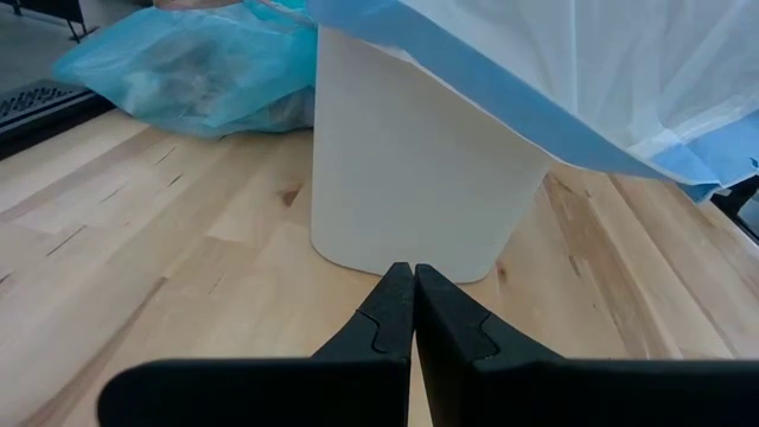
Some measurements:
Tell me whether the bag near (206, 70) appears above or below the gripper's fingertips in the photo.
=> above
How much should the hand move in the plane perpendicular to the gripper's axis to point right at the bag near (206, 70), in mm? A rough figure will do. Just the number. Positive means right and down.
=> -183, -63
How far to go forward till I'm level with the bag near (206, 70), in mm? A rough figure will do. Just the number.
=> 303
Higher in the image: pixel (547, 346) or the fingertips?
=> the fingertips
